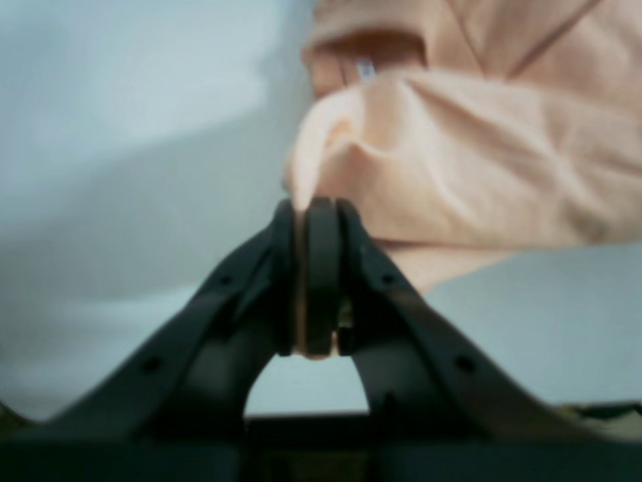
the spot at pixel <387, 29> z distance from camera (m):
0.165
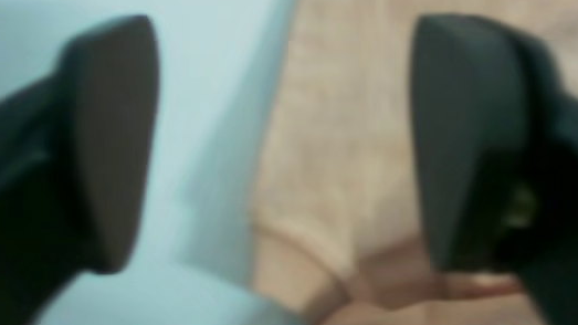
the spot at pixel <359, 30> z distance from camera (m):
0.185
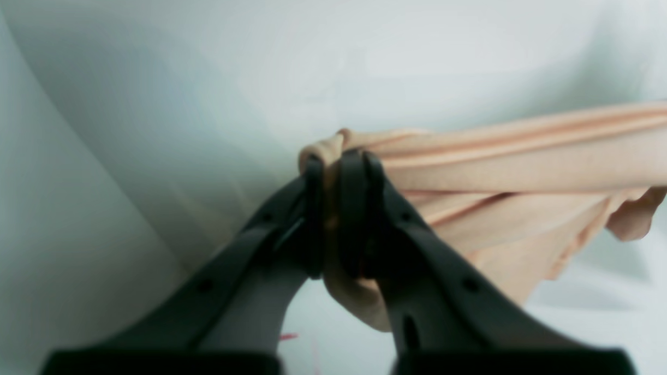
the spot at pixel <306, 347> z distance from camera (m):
0.492
